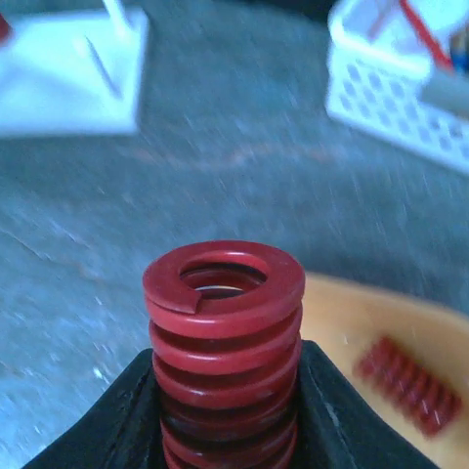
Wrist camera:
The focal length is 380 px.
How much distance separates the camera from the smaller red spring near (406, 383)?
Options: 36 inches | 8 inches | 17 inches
8 inches
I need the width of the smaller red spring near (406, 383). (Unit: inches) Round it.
1 inch
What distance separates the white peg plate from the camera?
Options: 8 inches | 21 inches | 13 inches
13 inches
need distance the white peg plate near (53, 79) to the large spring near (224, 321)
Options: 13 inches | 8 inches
13 inches
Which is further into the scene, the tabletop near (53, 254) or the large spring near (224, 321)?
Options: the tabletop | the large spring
the tabletop
